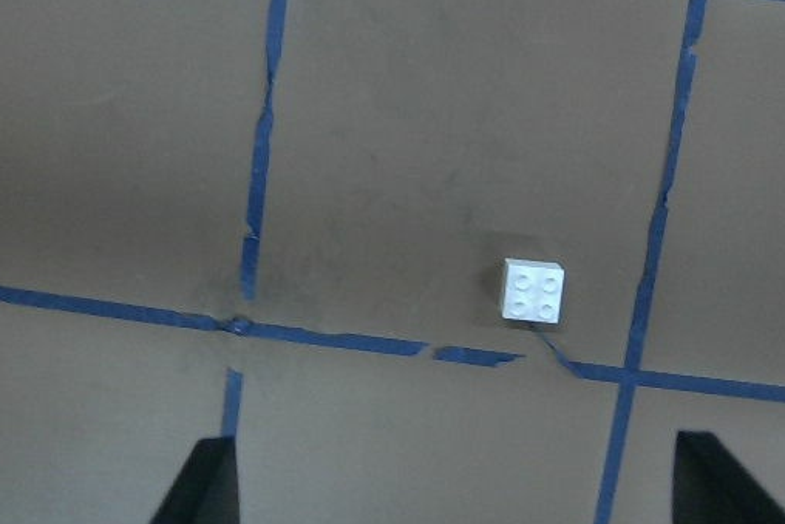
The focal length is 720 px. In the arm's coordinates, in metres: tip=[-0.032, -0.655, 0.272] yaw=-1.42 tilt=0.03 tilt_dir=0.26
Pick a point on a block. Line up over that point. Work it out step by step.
Block: at (530, 282)
Where the gripper would land: (421, 253)
Error right in the picture ≈ 0.061 m
Error up in the picture ≈ -0.014 m
Picture right, in the arm's axes = (cos(yaw), sin(yaw)) = (cos(-1.42), sin(-1.42)) = (0.150, -0.989)
Picture up, in the arm's axes = (-sin(yaw), cos(yaw)) = (0.989, 0.150)
Move = error right × picture right + error up × picture up = 0.061 × (0.150, -0.989) + (-0.014) × (0.989, 0.150) = (-0.005, -0.062) m
New position = tip + move = (-0.032, -0.655) + (-0.005, -0.062) = (-0.037, -0.717) m
Length of the move = √((-0.005)² + (-0.062)²) = 0.062 m
Already lined up (within 0.02 m)? 0.062 ≥ 0.02, so no
